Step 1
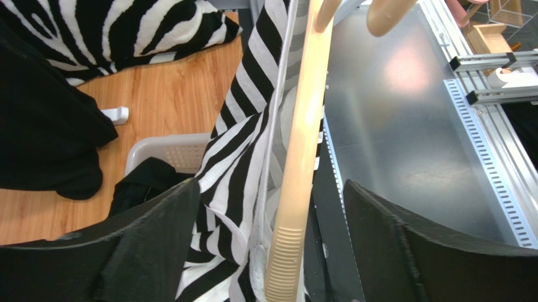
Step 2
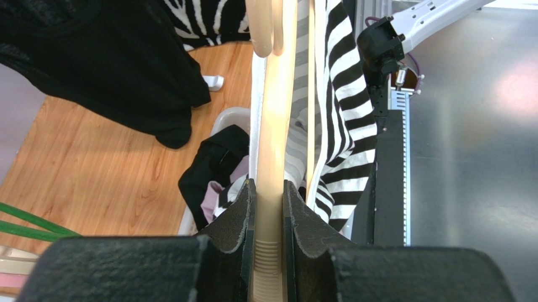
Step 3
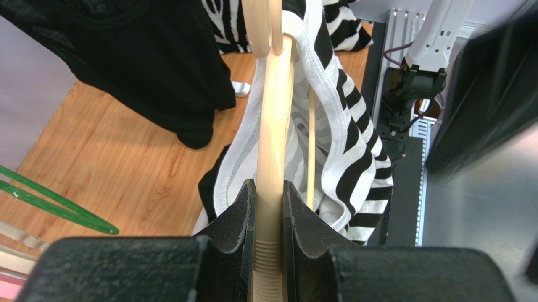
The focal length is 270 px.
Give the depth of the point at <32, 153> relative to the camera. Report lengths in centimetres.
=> 61.8 centimeters
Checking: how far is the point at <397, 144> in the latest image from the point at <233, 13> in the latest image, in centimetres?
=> 47.3 centimeters
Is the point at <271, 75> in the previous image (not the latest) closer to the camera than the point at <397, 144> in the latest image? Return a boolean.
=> true
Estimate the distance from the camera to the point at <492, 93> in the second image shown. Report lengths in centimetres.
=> 60.7 centimeters
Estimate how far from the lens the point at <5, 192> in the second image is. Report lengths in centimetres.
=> 59.3 centimeters
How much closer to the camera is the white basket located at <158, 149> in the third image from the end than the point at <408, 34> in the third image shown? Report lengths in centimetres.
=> 25.7 centimeters
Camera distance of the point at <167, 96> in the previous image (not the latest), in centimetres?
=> 52.4 centimeters
